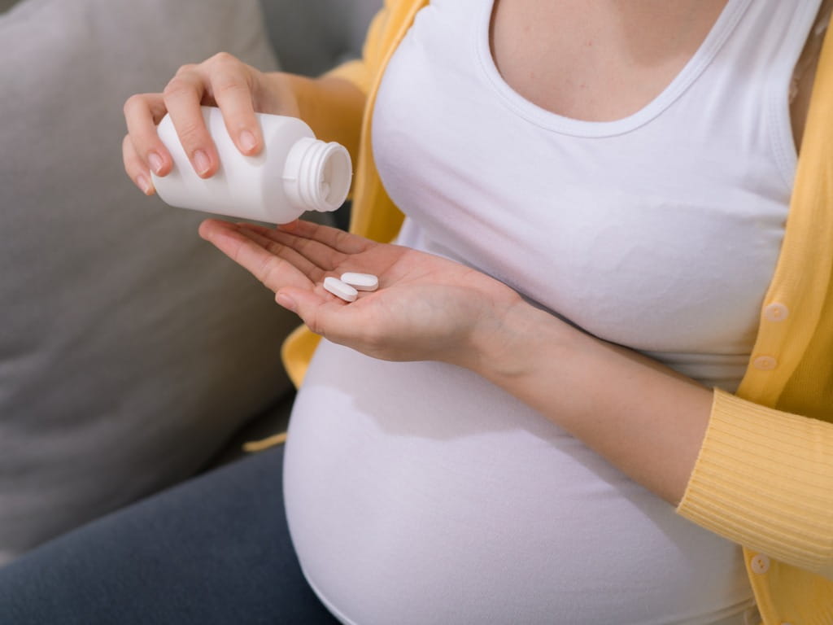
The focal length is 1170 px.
What is the distance between the camera and the white pill bottle at (x=258, y=175)? In cm, please.
roughly 59.0 cm
What's the camera's distance to point (x=710, y=342)? In cm, please.
roughly 63.4 cm
Does the gap between the lens and point (x=113, y=26) exceed 100 cm? Reply YES or NO.
NO
Am I right that point (x=452, y=190) is closer to the camera than point (x=140, y=292), or not? Reply YES or NO.
YES
Now find how far point (x=140, y=292) is from the white pill bottle at (x=258, y=175). In cm, please.
roughly 26.6 cm
